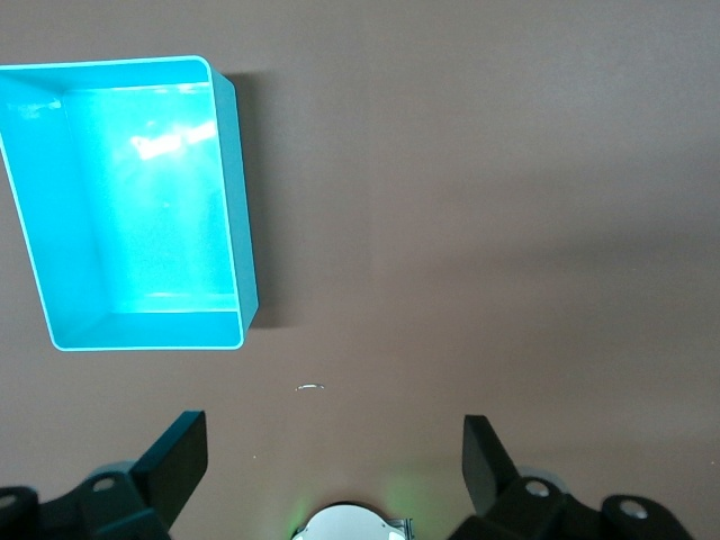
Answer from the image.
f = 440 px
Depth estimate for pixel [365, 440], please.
66.6cm.
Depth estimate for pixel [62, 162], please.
54.4cm.
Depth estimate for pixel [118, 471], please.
11.2cm.
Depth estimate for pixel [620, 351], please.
60.7cm.
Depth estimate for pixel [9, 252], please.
60.3cm.
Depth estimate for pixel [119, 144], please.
55.9cm.
